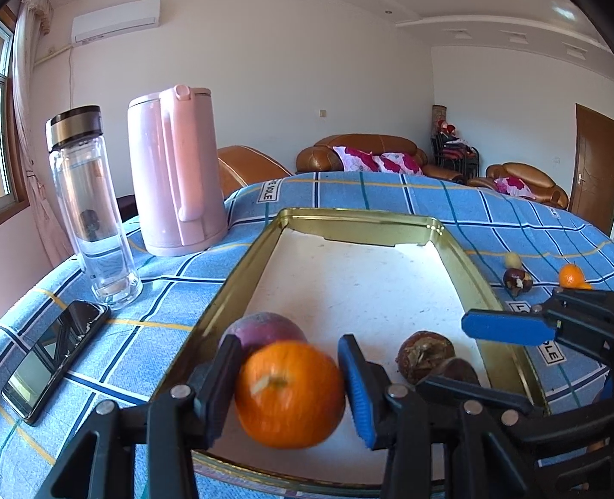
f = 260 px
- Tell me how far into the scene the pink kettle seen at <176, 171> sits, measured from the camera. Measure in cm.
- 26.9 cm
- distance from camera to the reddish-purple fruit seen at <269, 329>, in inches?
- 5.1 in
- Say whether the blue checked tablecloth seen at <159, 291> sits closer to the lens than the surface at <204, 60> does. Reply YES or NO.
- YES
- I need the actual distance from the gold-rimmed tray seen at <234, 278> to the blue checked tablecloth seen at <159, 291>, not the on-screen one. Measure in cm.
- 12.4 cm
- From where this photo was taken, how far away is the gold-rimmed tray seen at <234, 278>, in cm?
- 19.0 cm
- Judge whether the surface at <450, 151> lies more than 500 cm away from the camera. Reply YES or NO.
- NO
